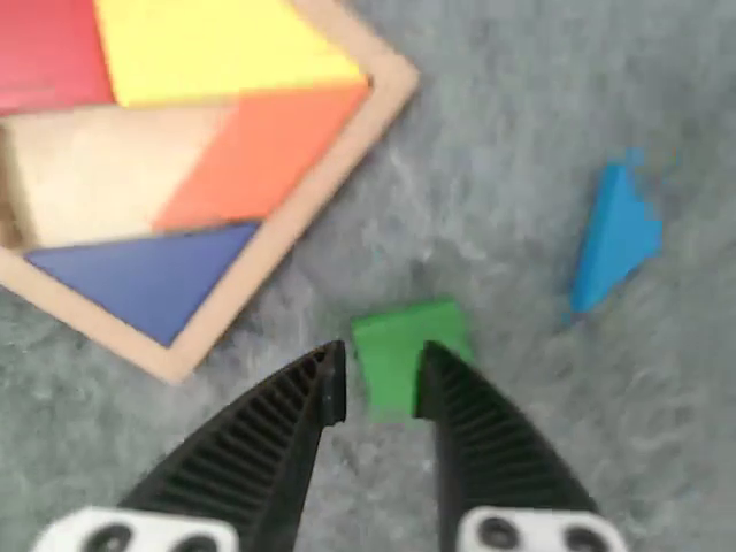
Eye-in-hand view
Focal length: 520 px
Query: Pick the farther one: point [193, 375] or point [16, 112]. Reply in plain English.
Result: Point [193, 375] is the more distant one.
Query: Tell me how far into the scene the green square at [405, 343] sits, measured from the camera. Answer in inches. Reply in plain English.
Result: It's roughly 6.6 inches from the lens.
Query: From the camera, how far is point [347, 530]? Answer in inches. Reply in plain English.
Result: Around 7.6 inches.
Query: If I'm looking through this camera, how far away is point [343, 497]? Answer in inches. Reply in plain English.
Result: 7.4 inches or so.
